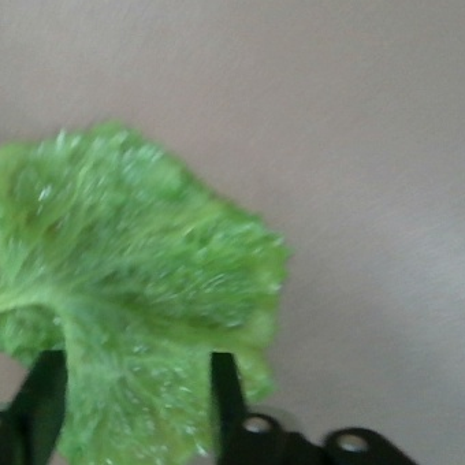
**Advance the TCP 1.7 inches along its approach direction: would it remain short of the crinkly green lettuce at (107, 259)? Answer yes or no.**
no

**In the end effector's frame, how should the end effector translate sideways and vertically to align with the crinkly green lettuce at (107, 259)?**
left 1.1 centimeters, up 4.0 centimeters

